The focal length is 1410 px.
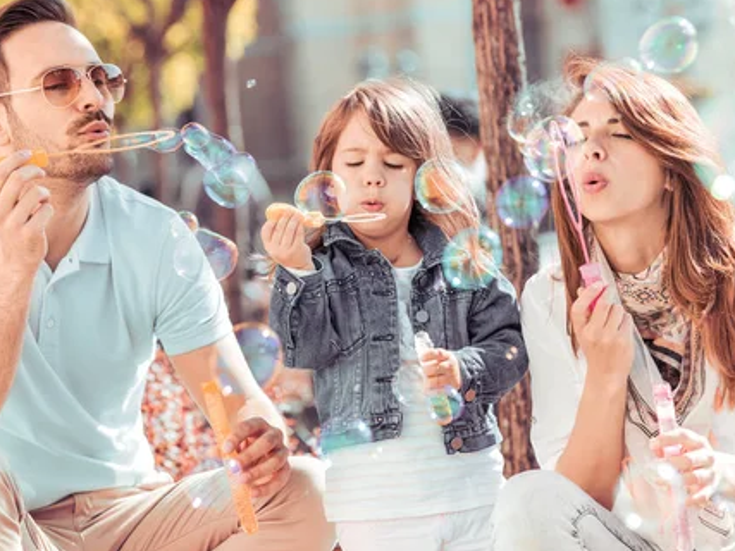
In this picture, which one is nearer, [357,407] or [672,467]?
[672,467]

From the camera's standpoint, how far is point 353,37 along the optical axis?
21605mm

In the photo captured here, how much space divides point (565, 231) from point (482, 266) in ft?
0.56

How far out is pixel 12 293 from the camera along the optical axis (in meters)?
2.43

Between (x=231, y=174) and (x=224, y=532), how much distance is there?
2.62ft

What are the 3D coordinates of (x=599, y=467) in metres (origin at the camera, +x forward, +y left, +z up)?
(2.43, -0.40, -0.33)

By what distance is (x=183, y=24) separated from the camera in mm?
12072

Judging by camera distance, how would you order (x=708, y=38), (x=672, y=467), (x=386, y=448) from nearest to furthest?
(x=672, y=467) < (x=386, y=448) < (x=708, y=38)

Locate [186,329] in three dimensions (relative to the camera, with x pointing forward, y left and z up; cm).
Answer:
(279, 36, -11)

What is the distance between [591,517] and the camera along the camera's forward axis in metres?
2.32

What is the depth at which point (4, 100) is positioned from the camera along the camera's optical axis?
275cm

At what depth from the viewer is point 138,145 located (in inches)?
103

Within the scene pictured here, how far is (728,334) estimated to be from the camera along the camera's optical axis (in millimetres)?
2414

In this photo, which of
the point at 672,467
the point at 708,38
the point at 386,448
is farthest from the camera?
the point at 708,38

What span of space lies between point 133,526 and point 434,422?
61cm

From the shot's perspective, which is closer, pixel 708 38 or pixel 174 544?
pixel 174 544

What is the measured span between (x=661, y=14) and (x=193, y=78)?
9910 mm

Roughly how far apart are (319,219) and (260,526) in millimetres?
569

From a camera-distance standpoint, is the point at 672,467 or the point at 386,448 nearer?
the point at 672,467

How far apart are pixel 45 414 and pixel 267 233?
1.85ft

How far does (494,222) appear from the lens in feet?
11.2

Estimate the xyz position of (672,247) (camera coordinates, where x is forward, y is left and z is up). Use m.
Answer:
(2.52, -0.55, 0.05)

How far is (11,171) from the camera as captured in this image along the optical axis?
95.7 inches
